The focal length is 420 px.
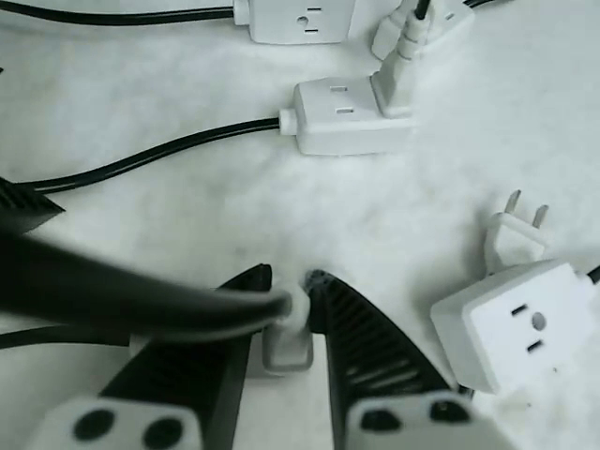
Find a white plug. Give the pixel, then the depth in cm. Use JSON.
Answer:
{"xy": [287, 352], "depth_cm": 12.0}

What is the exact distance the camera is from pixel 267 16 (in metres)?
0.19

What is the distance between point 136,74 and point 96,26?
4.1 centimetres

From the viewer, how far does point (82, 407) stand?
0.08 metres

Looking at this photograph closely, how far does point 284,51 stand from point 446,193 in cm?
10.8

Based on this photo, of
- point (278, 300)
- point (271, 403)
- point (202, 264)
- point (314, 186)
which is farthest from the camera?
point (314, 186)

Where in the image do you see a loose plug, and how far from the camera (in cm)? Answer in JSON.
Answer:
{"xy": [510, 234], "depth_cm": 16.7}

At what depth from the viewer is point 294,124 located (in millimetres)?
176

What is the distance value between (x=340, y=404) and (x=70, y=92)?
17.8 centimetres

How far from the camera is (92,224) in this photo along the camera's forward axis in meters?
0.16

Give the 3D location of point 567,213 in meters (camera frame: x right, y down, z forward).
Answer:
(0.119, -0.002, 0.186)

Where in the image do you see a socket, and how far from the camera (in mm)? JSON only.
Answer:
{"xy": [521, 324], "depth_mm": 137}

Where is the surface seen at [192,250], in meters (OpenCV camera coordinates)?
(-0.038, 0.012, 0.159)

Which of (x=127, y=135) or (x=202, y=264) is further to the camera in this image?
(x=127, y=135)

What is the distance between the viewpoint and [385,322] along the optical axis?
11.0 cm

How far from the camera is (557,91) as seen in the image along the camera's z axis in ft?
0.73

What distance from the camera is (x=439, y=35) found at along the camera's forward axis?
7.68 inches

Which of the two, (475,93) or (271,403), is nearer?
(271,403)

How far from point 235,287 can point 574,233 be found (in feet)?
0.49

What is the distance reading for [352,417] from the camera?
0.08m
